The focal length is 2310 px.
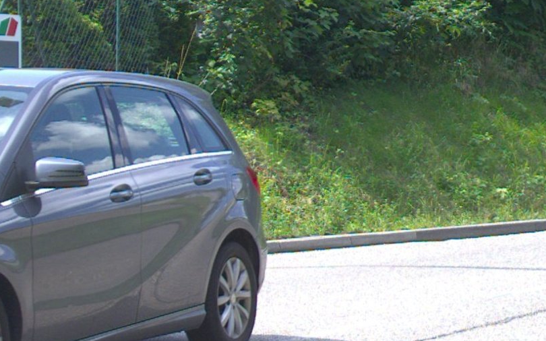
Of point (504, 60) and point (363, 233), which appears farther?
point (504, 60)

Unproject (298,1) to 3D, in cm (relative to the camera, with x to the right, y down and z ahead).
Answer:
(26, -172, 2370)

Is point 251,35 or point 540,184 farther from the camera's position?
point 540,184

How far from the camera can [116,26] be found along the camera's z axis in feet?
73.4

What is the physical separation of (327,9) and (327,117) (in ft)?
4.59

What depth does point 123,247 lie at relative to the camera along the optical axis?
11.3m

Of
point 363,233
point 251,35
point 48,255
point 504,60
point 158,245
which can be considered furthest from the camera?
point 504,60

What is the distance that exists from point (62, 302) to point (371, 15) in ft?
48.8

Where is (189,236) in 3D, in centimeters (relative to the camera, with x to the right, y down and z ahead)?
(-43, 34, 1186)

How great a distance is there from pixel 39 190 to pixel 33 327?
2.44ft

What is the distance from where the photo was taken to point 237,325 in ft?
41.8

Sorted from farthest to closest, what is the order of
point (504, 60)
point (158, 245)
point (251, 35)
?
point (504, 60)
point (251, 35)
point (158, 245)

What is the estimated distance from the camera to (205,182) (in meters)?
12.1

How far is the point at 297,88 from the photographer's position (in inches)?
956

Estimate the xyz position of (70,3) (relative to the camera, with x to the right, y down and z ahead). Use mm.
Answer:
(-1936, -1588, 22090)

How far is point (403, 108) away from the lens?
2520cm

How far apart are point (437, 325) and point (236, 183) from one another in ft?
7.37

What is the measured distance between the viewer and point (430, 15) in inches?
1017

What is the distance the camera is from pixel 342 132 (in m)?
23.8

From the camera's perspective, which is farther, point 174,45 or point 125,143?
point 174,45

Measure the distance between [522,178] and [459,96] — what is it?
60.3 inches

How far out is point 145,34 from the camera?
23057 millimetres

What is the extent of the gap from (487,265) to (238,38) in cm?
619
